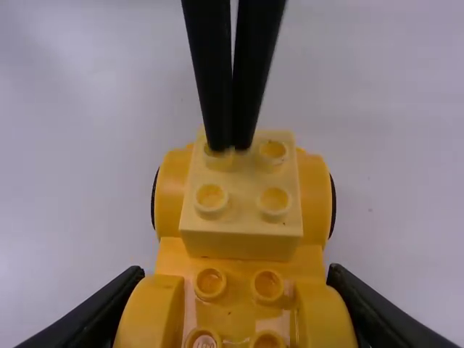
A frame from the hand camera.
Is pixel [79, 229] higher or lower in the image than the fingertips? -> higher
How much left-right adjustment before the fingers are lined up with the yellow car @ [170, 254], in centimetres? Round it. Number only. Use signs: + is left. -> +2
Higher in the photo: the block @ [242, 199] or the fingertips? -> the block @ [242, 199]
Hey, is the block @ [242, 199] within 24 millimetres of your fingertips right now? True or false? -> false
